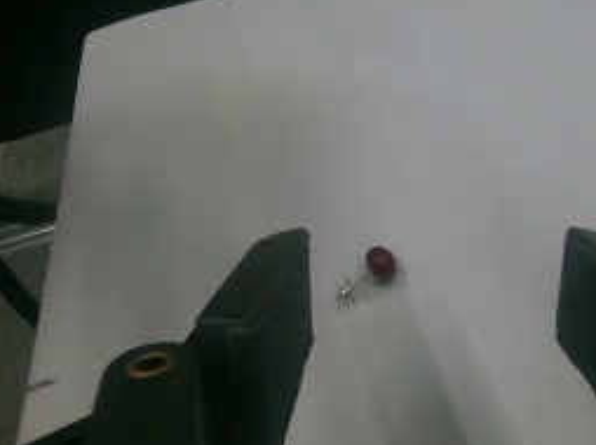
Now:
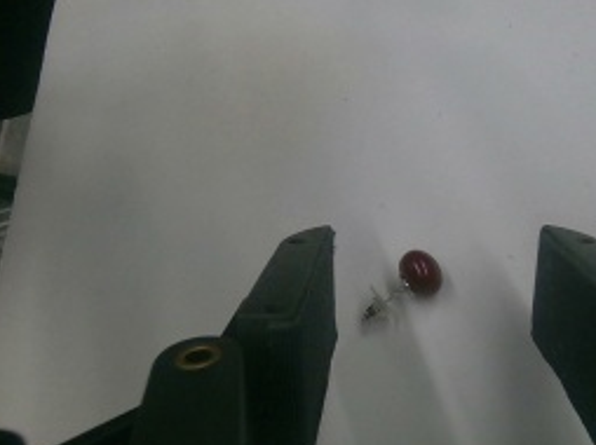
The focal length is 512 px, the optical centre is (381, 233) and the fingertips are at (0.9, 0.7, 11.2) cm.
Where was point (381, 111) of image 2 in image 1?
[361, 138]
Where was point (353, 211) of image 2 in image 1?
[339, 217]
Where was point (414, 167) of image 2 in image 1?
[386, 183]
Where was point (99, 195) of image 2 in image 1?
[129, 208]
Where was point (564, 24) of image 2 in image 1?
[513, 71]
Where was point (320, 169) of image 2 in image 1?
[311, 185]
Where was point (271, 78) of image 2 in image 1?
[269, 113]
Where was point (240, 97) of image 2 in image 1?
[244, 128]
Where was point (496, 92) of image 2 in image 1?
[455, 124]
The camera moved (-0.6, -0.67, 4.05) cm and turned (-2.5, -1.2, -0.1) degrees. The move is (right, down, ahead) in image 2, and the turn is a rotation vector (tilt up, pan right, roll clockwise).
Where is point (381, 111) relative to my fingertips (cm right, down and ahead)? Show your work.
Same point in image 1: (361, 138)
Lens distortion: small
With the camera's turn undone = (361, 138) rotated by (2.5, 1.2, 0.1) degrees = (372, 115)
Shift in x = 372 - 381 = -9 px, too small to triangulate
Depth: about 16.2 cm
Right of the camera = (x - centre x) * depth / focal length = (381 - 381) * 16.2 / 512 = 0.0 cm
Down from the camera = (y - centre y) * depth / focal length = (111 - 233) * 16.2 / 512 = -3.9 cm
Offset = (right, down, depth) - fingertips = (0.0, -3.9, 16.2) - (0.9, 0.7, 11.2) = (-0.9, -4.6, 5.0) cm
Between the fingers? no
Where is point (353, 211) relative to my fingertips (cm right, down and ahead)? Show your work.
Same point in image 1: (339, 217)
Lens distortion: small, but the point shifts too little to triangulate reliably
Depth: about 14.1 cm
Right of the camera = (x - centre x) * depth / focal length = (353 - 381) * 14.1 / 512 = -0.8 cm
Down from the camera = (y - centre y) * depth / focal length = (211 - 233) * 14.1 / 512 = -0.6 cm
Offset = (right, down, depth) - fingertips = (-0.8, -0.6, 14.1) - (0.9, 0.7, 11.2) = (-1.7, -1.3, 2.9) cm
Between the fingers? no
